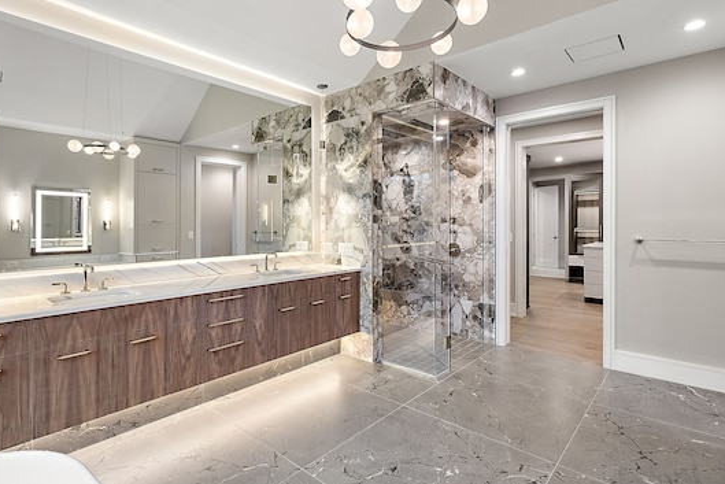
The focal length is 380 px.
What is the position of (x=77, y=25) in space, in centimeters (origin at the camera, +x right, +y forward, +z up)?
(-188, 233, 143)

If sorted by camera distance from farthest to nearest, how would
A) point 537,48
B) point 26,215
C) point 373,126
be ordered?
point 373,126 → point 537,48 → point 26,215

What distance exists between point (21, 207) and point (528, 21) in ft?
11.9

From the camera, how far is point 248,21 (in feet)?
8.90

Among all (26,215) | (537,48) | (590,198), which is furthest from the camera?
(590,198)

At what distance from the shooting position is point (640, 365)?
3.63 m

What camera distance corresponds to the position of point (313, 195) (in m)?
4.02

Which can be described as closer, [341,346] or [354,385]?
[354,385]

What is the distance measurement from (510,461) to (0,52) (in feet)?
12.6

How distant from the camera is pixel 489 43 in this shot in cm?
299

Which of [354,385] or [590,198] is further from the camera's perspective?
[590,198]

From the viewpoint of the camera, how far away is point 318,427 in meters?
2.58

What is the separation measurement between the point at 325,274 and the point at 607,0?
2830mm

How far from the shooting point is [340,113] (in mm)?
3949

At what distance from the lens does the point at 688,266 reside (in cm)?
343

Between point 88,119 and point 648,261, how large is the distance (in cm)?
464

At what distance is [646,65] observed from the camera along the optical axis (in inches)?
138

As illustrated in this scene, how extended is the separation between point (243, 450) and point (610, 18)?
145 inches

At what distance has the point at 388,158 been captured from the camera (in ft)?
12.5

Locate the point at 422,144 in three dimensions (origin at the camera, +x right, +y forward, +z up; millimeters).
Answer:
(576, 3798, 963)

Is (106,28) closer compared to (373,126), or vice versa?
(106,28)

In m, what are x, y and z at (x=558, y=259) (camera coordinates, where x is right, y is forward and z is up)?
(4.41, 9.17, -0.38)

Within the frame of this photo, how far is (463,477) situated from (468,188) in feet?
10.2
